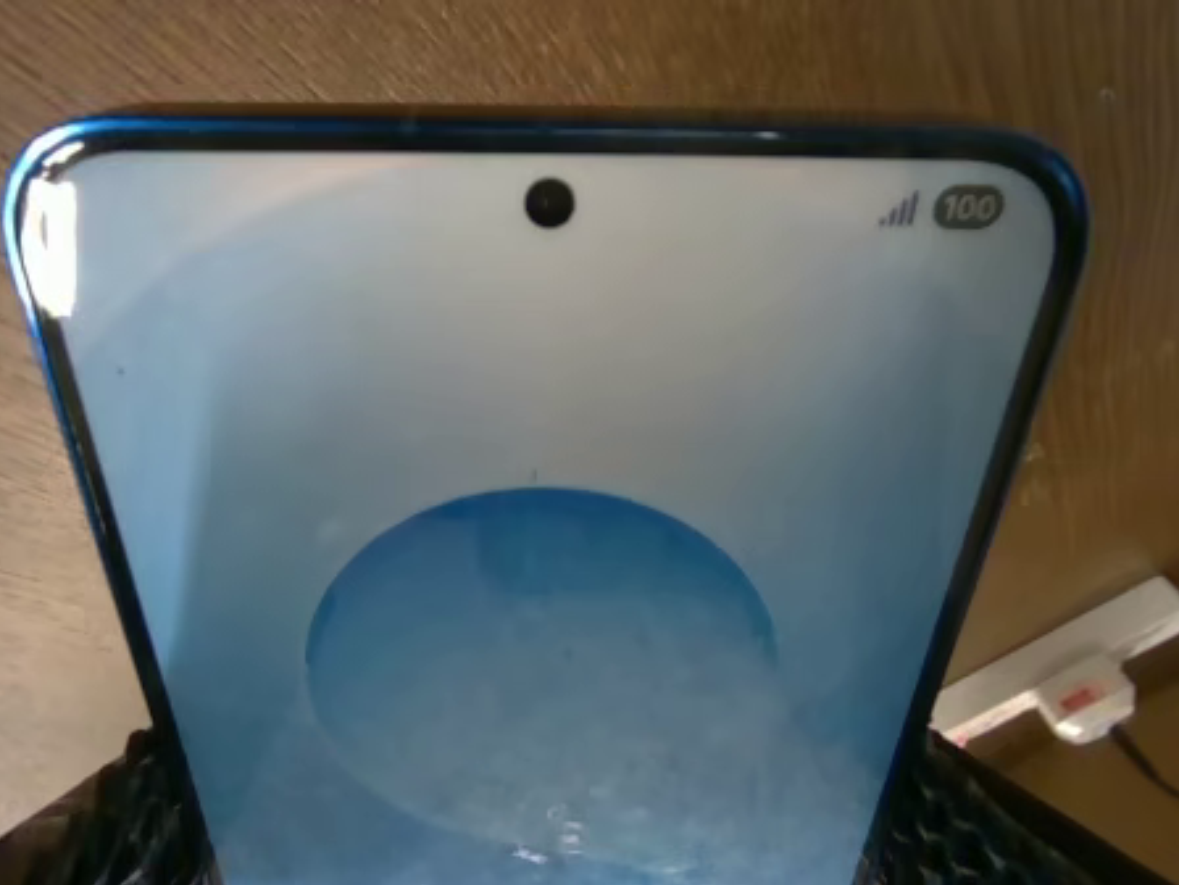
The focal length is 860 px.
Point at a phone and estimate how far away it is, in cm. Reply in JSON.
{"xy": [543, 396], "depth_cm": 6.7}
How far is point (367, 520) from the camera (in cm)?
7.3
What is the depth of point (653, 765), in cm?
8.8
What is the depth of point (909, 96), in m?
0.181
